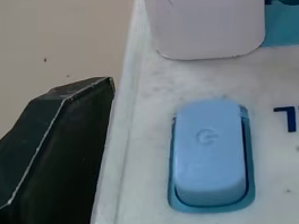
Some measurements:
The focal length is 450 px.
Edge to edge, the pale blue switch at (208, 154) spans 1.1 centimeters.
